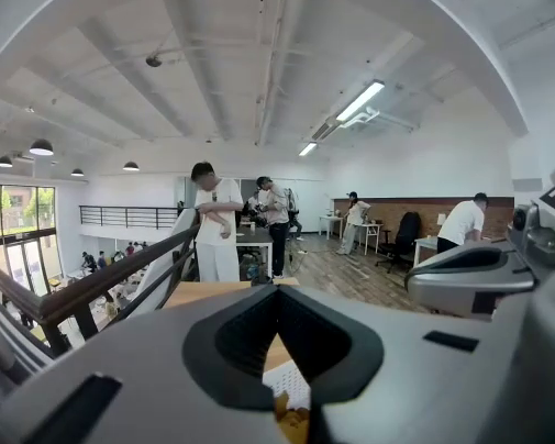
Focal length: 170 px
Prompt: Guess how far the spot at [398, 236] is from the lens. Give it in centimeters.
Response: 296.6 cm

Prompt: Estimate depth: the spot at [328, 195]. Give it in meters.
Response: 6.320 m

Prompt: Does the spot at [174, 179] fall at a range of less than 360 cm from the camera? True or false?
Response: false

